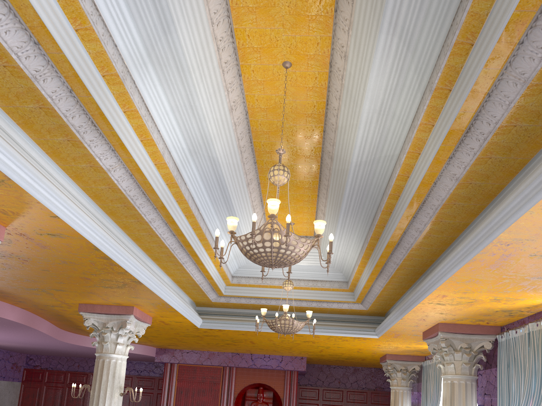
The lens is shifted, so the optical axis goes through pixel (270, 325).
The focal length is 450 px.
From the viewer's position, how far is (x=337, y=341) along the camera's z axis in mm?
10844

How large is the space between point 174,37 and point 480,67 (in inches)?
90.7

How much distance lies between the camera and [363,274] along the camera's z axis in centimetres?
813

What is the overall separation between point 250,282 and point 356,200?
3867 millimetres

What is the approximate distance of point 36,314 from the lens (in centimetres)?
995

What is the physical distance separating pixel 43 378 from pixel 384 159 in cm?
1641

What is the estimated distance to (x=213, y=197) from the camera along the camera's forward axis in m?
6.34

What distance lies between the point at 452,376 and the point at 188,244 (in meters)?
5.09

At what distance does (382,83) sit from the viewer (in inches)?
155

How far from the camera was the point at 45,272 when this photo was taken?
6309 millimetres

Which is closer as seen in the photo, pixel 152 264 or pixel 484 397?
pixel 152 264

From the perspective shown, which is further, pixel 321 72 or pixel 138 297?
pixel 138 297

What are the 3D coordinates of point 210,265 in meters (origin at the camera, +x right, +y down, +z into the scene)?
(-1.08, -1.06, 8.11)

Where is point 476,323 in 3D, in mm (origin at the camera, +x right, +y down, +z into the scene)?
(3531, -16, 7784)

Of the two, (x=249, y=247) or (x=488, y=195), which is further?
(x=488, y=195)

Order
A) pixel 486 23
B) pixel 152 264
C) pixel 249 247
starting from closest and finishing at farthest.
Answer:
pixel 486 23
pixel 249 247
pixel 152 264

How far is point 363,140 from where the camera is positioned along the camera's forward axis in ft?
15.7

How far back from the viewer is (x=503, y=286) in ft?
18.0

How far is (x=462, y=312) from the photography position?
7.00m

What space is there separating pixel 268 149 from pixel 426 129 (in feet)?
8.26

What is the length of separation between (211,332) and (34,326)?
12.7 ft

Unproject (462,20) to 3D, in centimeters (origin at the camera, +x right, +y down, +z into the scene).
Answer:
(121, -193, 287)

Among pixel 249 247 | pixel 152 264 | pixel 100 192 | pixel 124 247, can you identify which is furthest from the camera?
pixel 152 264
